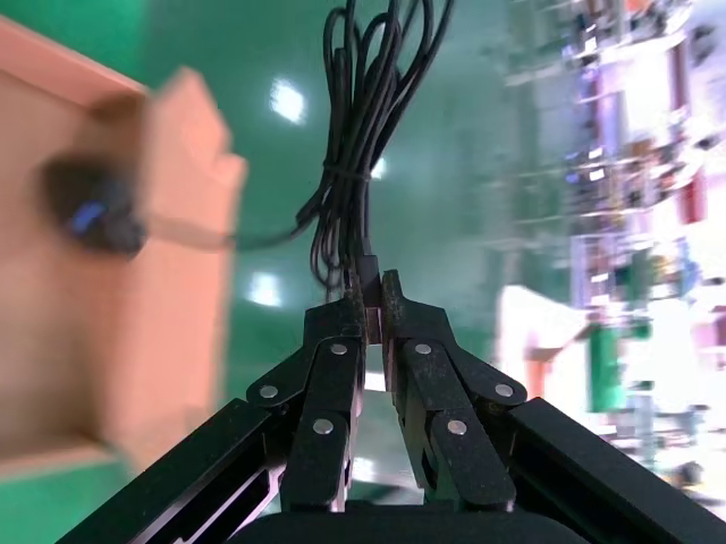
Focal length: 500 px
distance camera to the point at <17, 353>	11.6 inches.
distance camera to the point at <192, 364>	14.8 inches.
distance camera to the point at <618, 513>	3.0 inches.
